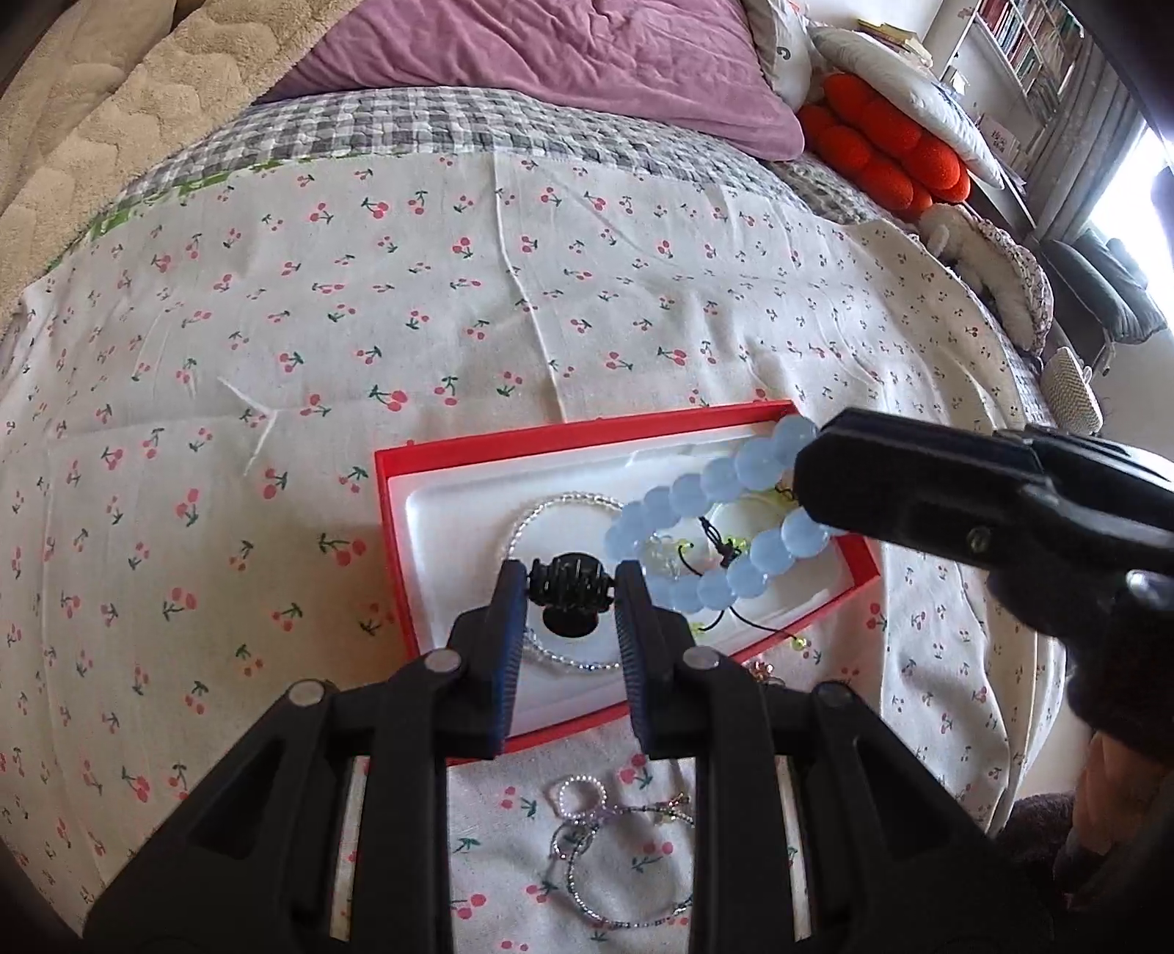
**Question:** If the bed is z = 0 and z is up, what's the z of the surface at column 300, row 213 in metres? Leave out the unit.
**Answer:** 0.018

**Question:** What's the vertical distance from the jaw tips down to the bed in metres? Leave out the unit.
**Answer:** 0.042

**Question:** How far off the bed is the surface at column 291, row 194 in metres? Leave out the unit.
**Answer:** 0.027

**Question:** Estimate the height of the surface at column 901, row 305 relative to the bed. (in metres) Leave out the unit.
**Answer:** 0.020

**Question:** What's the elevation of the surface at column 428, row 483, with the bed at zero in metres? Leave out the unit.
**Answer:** 0.035

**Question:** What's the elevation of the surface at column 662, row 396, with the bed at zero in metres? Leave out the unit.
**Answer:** 0.000

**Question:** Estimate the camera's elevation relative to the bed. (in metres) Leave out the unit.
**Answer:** 0.169

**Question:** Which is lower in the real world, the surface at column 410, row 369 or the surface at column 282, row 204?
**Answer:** surface at column 410, row 369

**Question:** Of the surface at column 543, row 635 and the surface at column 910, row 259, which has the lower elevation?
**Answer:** surface at column 543, row 635

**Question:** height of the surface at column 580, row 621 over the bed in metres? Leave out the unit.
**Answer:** 0.036

